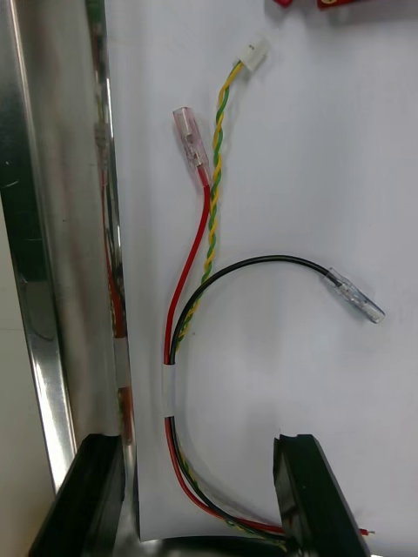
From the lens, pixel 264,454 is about 0.137 meters away.
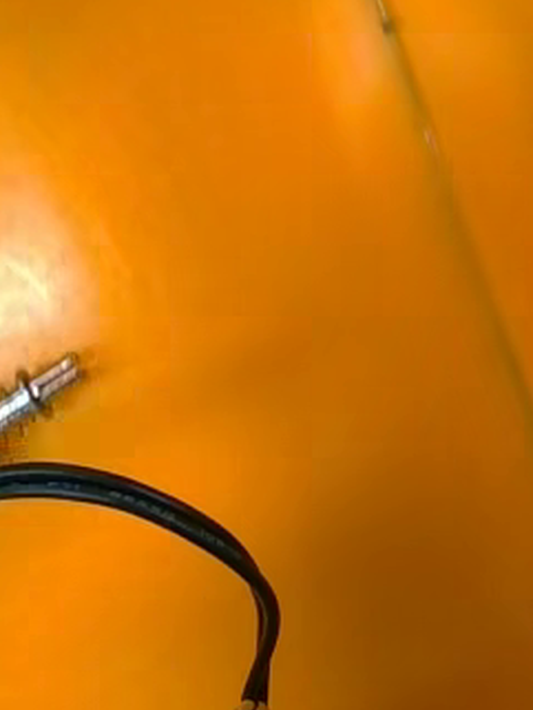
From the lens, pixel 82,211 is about 0.155 meters away.
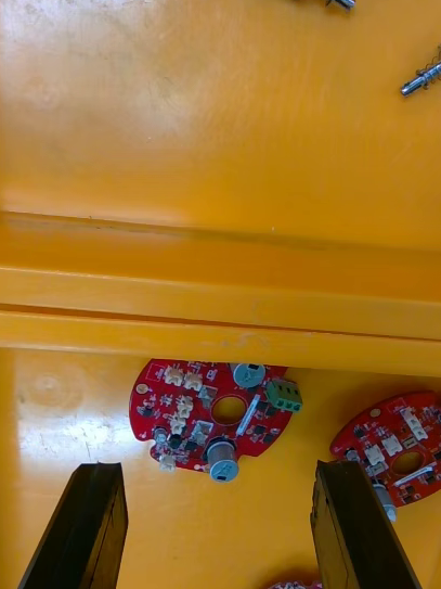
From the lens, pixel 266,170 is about 0.201 meters away.
